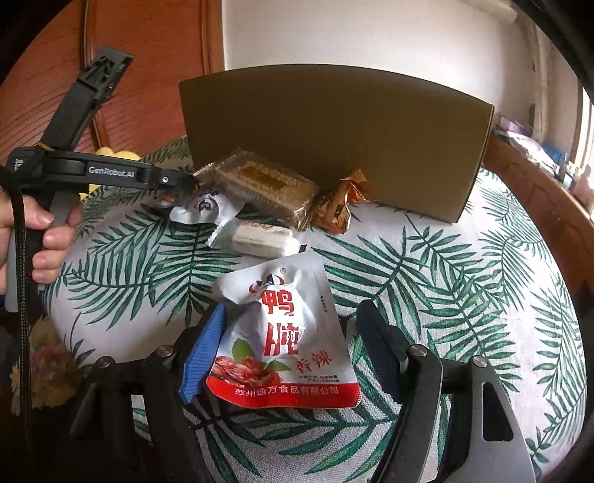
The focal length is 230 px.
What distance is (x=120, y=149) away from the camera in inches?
25.48

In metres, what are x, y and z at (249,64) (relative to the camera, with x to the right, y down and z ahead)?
(-0.387, -1.688, 1.607)

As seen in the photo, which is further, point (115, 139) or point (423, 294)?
point (115, 139)

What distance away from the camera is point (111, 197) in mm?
240

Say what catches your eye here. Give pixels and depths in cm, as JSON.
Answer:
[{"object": "gold-wrapped candy", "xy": [338, 204], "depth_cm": 16.9}, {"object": "white bar", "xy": [260, 236], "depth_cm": 15.1}, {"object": "wooden headboard", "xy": [149, 74], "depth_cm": 61.5}]

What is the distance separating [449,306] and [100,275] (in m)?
0.26

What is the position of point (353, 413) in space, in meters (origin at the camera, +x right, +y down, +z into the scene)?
(0.028, 0.075, 0.080)

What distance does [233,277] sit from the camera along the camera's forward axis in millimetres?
122

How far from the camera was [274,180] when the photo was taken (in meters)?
0.18

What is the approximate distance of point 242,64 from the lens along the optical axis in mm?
1613

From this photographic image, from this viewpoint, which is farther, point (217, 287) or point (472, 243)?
point (472, 243)

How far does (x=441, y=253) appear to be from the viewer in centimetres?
15.5

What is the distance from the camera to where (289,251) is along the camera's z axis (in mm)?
146

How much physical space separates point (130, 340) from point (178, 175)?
142 millimetres

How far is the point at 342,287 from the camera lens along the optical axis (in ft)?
0.45

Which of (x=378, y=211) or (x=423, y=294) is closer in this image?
(x=423, y=294)

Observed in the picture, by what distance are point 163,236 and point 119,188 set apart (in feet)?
0.60

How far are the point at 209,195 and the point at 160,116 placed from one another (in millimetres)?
961
